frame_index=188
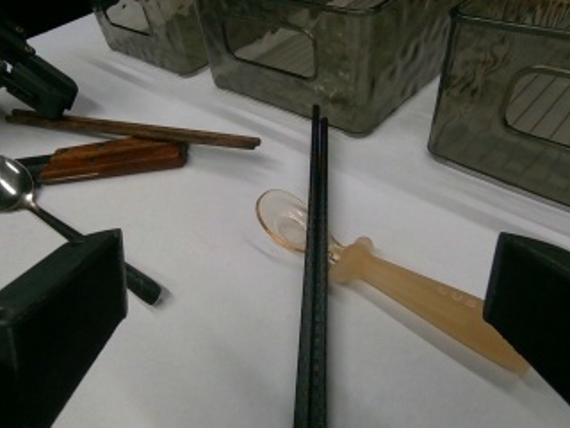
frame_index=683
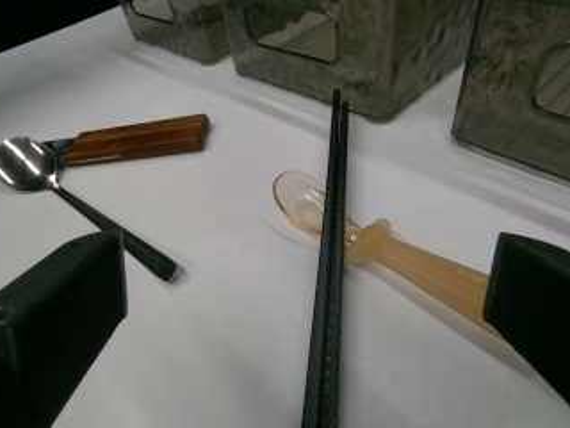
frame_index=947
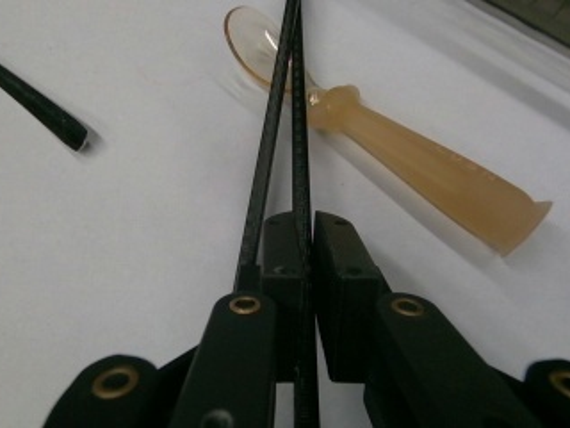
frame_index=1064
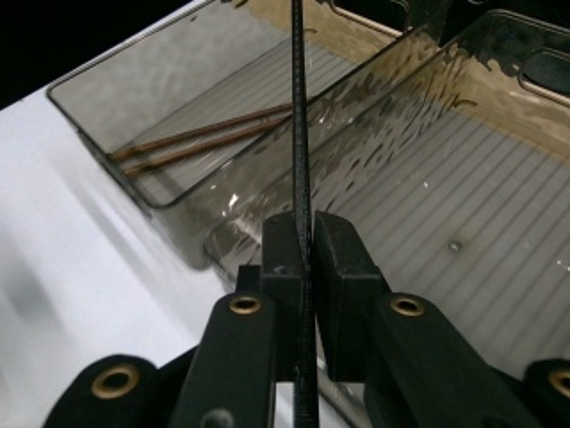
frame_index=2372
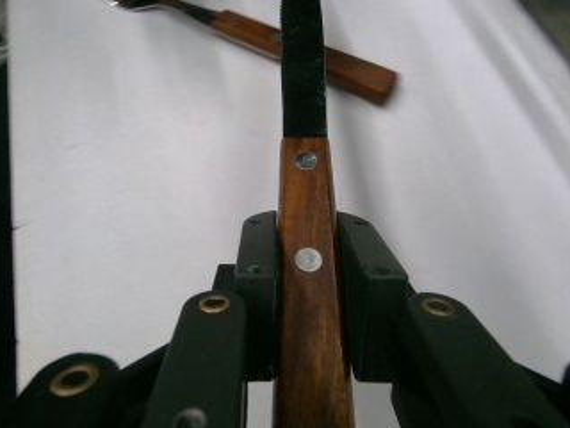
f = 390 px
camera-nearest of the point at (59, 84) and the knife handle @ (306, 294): The knife handle @ (306, 294)
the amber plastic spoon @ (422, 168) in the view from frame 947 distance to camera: 0.126 meters
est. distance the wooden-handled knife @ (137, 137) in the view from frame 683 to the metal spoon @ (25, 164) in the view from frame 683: 0.075 meters
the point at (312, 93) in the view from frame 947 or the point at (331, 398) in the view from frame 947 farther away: The point at (312, 93) in the view from frame 947
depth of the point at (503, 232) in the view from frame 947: 0.116 meters
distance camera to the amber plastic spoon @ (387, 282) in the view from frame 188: 0.163 meters
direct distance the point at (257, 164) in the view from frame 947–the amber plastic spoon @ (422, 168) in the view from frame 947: 0.053 meters
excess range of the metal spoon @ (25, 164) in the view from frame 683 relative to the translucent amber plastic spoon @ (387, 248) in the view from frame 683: 0.081 meters
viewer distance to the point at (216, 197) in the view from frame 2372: 0.167 meters
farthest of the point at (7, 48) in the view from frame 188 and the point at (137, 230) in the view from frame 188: The point at (7, 48) in the view from frame 188
